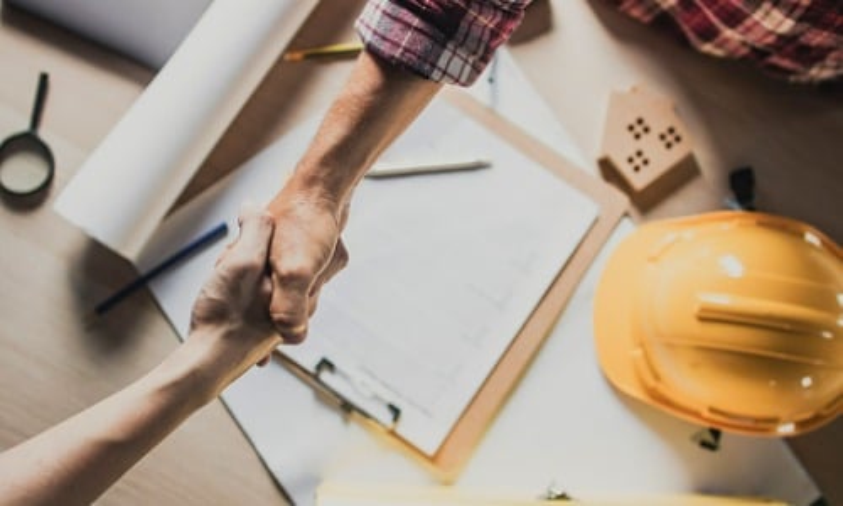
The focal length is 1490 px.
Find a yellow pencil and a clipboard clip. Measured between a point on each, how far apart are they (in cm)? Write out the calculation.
Yellow pencil: pixel (324, 51), depth ≈ 147.8 cm
Clipboard clip: pixel (353, 388), depth ≈ 143.4 cm
Gap across the image ≈ 33.3 cm
Depth gap = 147.8 − 143.4 = 4.4 cm
Total distance = √(gap across the image² + depth gap²) = √(33.3² + 4.4²) = 33.6 cm
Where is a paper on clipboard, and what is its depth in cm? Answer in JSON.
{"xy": [434, 277], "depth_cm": 145.2}
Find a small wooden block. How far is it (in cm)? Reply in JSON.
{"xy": [644, 145], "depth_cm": 147.1}
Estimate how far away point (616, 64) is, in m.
1.50
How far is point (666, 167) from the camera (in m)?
1.47
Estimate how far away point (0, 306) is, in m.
1.43
